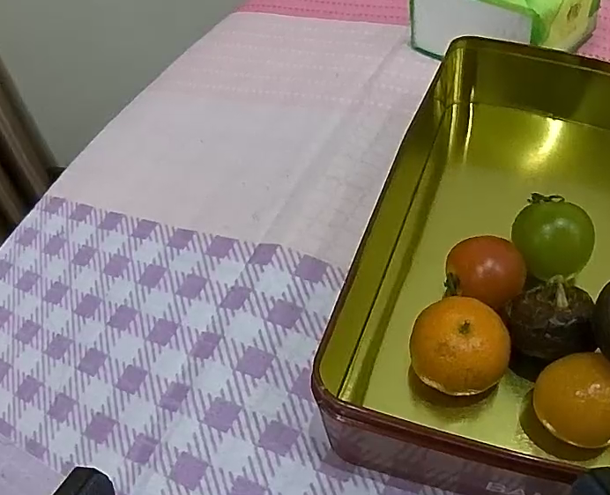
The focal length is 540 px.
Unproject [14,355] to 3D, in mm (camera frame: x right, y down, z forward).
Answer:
(-152, 51, 250)

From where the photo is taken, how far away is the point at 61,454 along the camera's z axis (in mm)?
210

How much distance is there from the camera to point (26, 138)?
101.4 cm

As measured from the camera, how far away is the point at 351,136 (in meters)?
0.317

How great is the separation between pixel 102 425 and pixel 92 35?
0.736m

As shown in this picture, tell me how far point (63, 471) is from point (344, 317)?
0.140 m

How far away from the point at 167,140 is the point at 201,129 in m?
0.023

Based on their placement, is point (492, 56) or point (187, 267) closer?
point (187, 267)

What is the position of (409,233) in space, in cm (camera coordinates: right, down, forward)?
(4.9, -0.7, 25.6)

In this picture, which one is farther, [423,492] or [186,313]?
[186,313]

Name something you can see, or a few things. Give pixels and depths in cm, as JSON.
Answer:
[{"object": "oranges", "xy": [461, 343], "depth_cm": 18.6}]

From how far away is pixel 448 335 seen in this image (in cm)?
18.8

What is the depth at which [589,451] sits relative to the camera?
0.576 ft

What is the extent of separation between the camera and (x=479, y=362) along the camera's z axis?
184mm

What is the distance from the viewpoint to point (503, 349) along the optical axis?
0.613ft

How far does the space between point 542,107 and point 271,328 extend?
8.31 inches

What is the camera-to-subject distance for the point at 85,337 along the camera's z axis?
250 millimetres

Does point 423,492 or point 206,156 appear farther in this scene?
point 206,156
